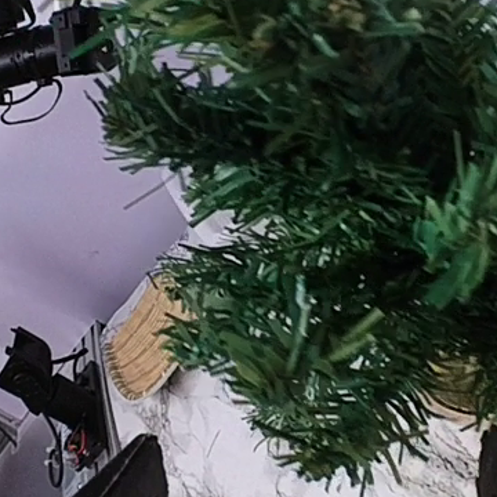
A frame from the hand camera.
The estimated depth of the tree located at (x=488, y=108) from the camera is 12.6 cm.
Measured left/right from the fingertips, the tree located at (x=488, y=108) sits 4.7 cm to the right.
Aligning the fingers with the tree located at (x=488, y=108), as seen in the wrist camera, takes a vertical move of 6.0 cm up.
